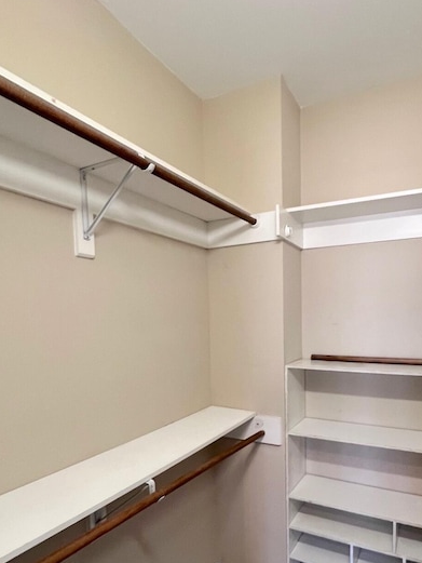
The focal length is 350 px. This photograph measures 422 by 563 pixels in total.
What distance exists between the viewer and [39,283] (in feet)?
3.84

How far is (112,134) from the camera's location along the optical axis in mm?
1124

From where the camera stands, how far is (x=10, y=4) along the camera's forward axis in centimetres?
126

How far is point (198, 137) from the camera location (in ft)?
6.85

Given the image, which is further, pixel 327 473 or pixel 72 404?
pixel 327 473

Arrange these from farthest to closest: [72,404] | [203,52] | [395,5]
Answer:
1. [203,52]
2. [395,5]
3. [72,404]

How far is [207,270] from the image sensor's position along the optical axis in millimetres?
2010

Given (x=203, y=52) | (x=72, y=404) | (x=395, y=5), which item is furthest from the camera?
(x=203, y=52)

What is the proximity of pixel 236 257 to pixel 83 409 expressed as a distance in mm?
1080

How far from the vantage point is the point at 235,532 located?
5.75ft

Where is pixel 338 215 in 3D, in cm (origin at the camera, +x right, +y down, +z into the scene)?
(68, -32, 189)

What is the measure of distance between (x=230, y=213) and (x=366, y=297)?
2.83ft

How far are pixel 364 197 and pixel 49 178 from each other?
4.59ft

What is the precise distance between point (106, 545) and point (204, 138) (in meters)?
2.02

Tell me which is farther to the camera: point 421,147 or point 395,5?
point 421,147

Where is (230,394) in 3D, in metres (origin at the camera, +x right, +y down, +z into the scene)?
(0.11, 0.65, 1.86)

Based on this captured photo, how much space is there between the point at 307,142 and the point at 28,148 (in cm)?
152

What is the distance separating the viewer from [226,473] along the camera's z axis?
72.0 inches

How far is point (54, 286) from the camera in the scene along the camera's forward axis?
1213 millimetres

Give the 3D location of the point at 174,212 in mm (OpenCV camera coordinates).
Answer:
(-162, -294, 1755)

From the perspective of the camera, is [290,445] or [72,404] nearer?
[72,404]

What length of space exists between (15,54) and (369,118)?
1.60m

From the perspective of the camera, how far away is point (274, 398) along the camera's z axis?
1.71 meters
